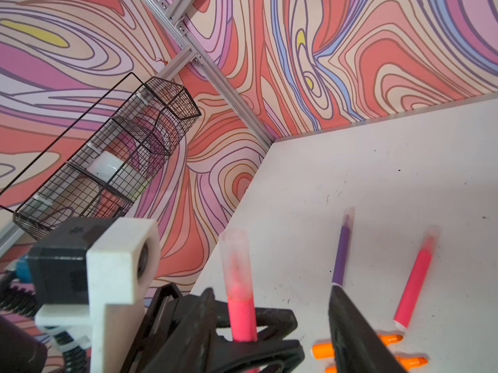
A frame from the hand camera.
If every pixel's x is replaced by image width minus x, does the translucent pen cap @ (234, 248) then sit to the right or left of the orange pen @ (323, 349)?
right
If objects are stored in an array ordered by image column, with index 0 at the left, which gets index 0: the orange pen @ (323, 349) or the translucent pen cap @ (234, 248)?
the translucent pen cap
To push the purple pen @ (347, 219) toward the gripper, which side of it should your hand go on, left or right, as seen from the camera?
right
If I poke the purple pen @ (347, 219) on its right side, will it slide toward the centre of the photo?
yes
